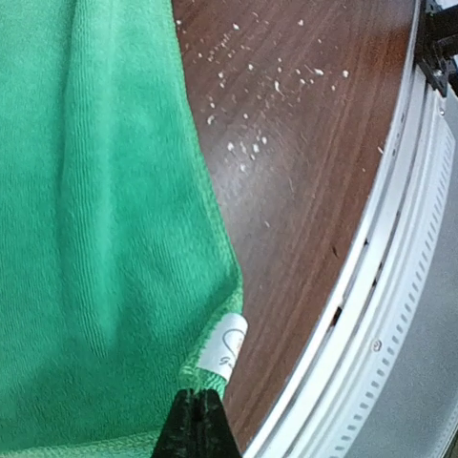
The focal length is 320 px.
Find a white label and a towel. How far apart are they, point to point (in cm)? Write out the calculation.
White label: at (225, 346), depth ~ 11.0 cm
Towel: at (24, 191), depth ~ 12.6 cm
Gap in the image plane ~ 10.4 cm
Depth gap = 12.6 - 11.0 = 1.6 cm
Straight-line distance = sqrt(gap in the image plane**2 + depth gap**2) = sqrt(10.4**2 + 1.6**2) = 10.5 cm
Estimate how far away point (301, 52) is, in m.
0.190
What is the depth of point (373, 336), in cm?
22.9
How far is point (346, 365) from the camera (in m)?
0.219
